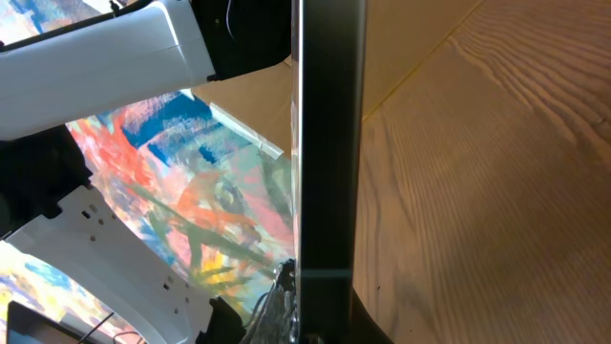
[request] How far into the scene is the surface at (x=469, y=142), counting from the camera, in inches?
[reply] That's 15.5 inches.
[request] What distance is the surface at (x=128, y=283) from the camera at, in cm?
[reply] I'd estimate 29.3 centimeters.
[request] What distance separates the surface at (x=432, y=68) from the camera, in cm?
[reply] It's 61.1 centimeters away.
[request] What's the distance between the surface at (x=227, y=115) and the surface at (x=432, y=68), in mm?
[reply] They're about 507 millimeters apart.
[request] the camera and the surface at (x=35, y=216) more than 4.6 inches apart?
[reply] Yes.
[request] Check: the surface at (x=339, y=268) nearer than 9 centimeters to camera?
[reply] Yes.
